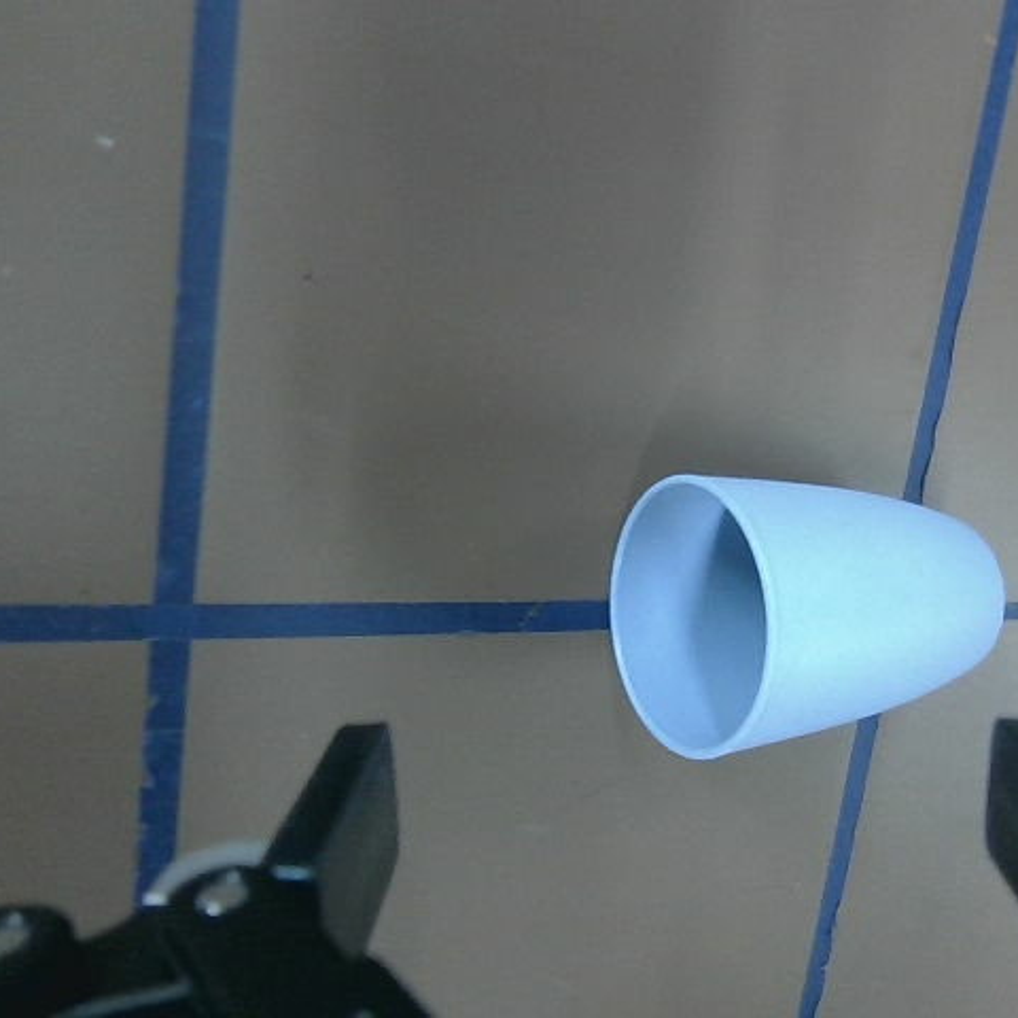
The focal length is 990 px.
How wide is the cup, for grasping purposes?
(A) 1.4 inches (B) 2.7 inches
B
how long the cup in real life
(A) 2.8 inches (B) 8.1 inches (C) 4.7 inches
C
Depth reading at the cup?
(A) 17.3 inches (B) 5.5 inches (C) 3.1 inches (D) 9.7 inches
D
